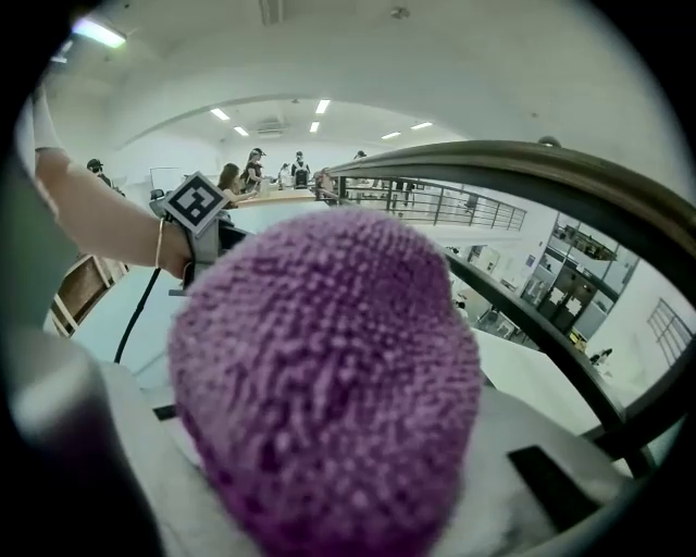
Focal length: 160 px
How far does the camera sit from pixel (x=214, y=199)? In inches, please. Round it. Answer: 6 in
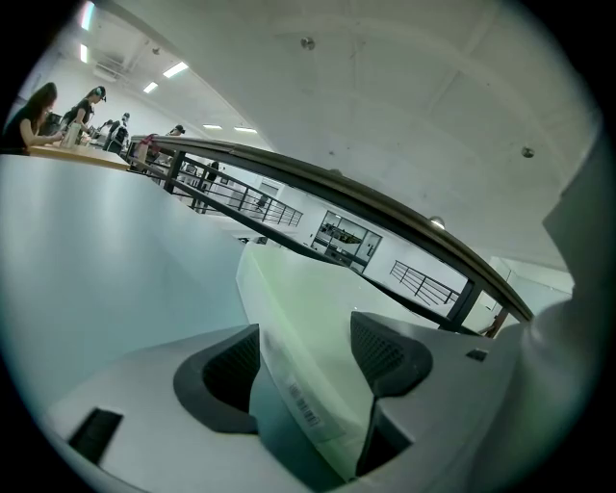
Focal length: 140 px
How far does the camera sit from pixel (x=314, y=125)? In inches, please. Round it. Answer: 117 in
